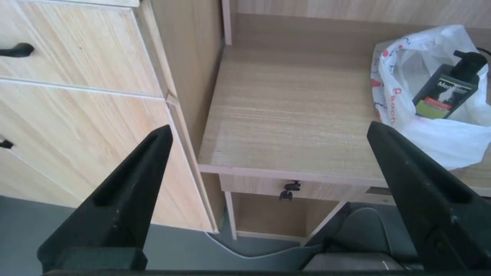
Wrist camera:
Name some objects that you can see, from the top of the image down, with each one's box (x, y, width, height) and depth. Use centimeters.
wooden drawer cabinet: [0, 0, 163, 97]; 29.9 cm
white plastic bag: [371, 25, 120, 144]; 57.4 cm
wooden drawer cabinet: [0, 80, 213, 152]; 49.4 cm
wooden drawer cabinet: [0, 149, 81, 58]; 81.8 cm
wooden drawer cabinet: [220, 175, 148, 26]; 51.3 cm

